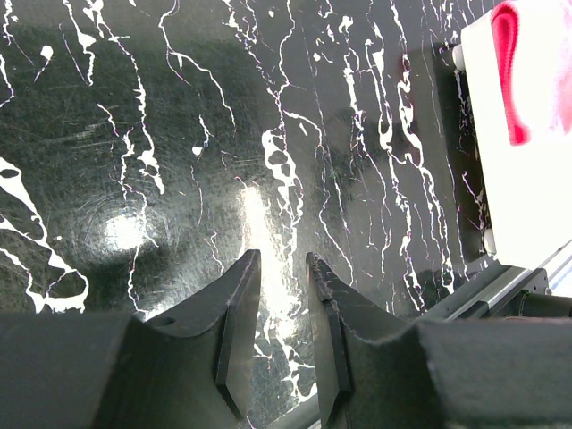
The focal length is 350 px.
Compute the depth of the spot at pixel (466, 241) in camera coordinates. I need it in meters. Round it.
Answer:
0.41
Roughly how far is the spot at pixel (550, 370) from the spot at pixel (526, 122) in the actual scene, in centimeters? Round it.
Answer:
44
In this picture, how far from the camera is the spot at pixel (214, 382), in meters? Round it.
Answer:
0.06
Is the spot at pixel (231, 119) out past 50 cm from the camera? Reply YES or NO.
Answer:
NO
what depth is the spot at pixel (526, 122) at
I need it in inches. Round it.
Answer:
15
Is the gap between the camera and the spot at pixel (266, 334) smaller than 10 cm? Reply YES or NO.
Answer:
NO
